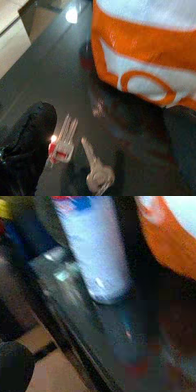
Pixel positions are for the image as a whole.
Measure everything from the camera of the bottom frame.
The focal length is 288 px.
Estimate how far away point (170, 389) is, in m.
0.295
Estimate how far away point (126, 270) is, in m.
0.396
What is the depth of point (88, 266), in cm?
36.7
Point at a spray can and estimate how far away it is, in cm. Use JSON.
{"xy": [90, 240], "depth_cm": 34.0}
